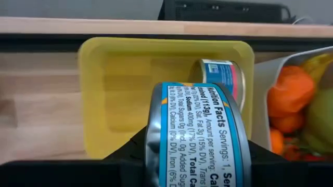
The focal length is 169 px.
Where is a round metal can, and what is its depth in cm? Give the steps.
Pixel: (200, 137)
Edges: (147, 134), (245, 134)
Apparent size = 245 − 147 = 98 px
Physical size ≈ 3.7 cm
Depth = focal length × physical size / apparent size = 169 × 3.7 / 98 = 6.4 cm
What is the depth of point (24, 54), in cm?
21.2
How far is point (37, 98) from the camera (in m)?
0.218
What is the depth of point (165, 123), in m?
0.065
